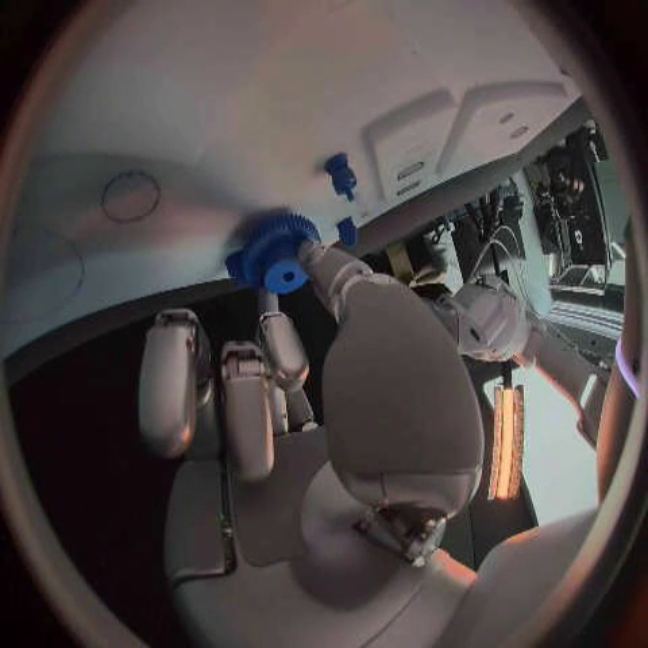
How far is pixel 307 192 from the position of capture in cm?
11.1

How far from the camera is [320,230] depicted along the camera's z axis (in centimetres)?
19.0

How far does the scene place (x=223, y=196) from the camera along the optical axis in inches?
2.98

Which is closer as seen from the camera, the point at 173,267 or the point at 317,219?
the point at 173,267

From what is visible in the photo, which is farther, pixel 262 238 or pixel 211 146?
pixel 262 238

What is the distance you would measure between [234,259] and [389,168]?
13.1cm

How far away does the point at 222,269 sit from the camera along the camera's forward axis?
154 mm

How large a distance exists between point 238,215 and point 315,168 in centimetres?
5.1

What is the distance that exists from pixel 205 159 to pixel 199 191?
1.6 cm

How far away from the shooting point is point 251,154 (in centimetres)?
6.2

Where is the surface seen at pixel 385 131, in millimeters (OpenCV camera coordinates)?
(35, -81, 71)

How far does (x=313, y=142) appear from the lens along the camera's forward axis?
71 millimetres

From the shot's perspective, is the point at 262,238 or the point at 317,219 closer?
the point at 262,238

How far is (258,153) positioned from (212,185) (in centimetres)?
2.4

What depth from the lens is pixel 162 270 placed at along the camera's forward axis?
9.5 centimetres

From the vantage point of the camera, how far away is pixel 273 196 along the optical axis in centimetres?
9.9

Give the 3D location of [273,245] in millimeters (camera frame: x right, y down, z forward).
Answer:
(-32, -45, 121)
